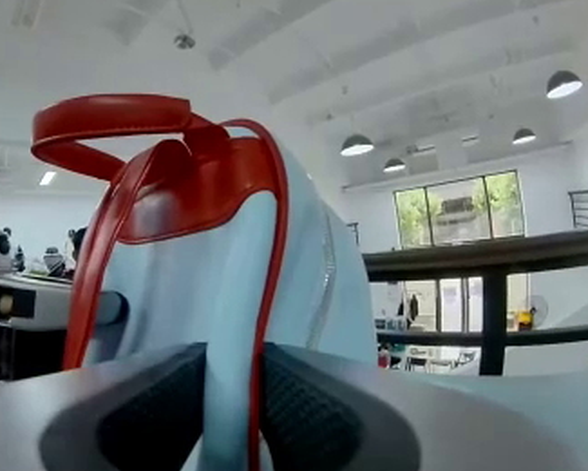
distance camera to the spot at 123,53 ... 9.3 ft
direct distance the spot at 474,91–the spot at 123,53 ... 23.9 ft
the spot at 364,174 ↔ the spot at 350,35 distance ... 16.7 ft
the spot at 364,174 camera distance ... 28.4 ft
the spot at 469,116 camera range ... 21.1 ft
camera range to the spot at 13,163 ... 15.5 ft
